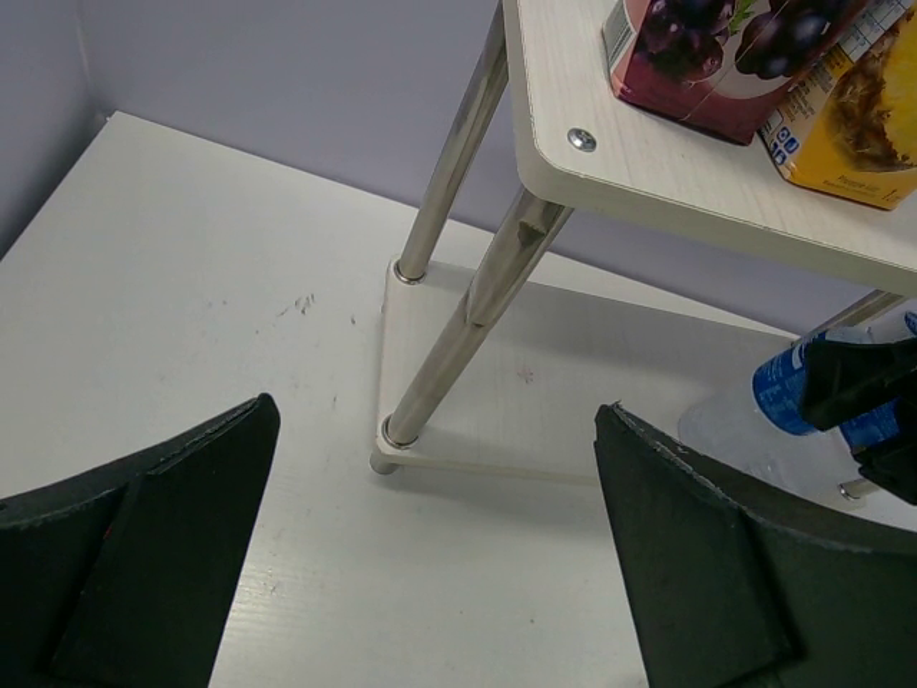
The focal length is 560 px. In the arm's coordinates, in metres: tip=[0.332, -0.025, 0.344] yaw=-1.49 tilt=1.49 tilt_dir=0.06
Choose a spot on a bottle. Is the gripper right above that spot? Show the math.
Bottle: pixel (750, 426)
Spot straight below the gripper: (300, 612)
Gap right in the image: about 0.321 m
Gap up in the image: about 0.140 m
Image right, in the arm's axes = (cos(yaw), sin(yaw)) = (cos(-1.49), sin(-1.49)) = (0.081, -0.997)
Image up, in the arm's axes = (-sin(yaw), cos(yaw)) = (0.997, 0.081)
Move = gap right * image right + gap up * image up = 0.321 * (0.081, -0.997) + 0.140 * (0.997, 0.081) = (0.166, -0.309) m
New position = tip + move = (0.332, -0.025) + (0.166, -0.309) = (0.498, -0.334) m
Length of the move = sqrt(0.166^2 + (-0.309)^2) = 0.351 m
Lined up (within 0.02 m)? 0.351 >= 0.02, so no
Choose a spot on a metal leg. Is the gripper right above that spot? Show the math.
Metal leg: pixel (492, 75)
Spot straight below the gripper: (300, 612)
Gap right in the image: about 0.041 m
Gap up in the image: about 0.267 m
Image right, in the arm's axes = (cos(yaw), sin(yaw)) = (cos(-1.49), sin(-1.49)) = (0.081, -0.997)
Image up, in the arm's axes = (-sin(yaw), cos(yaw)) = (0.997, 0.081)
Move = gap right * image right + gap up * image up = 0.041 * (0.081, -0.997) + 0.267 * (0.997, 0.081) = (0.270, -0.019) m
New position = tip + move = (0.332, -0.025) + (0.270, -0.019) = (0.602, -0.044) m
Length of the move = sqrt(0.270^2 + (-0.019)^2) = 0.271 m
Lined up (within 0.02 m)? 0.271 >= 0.02, so no
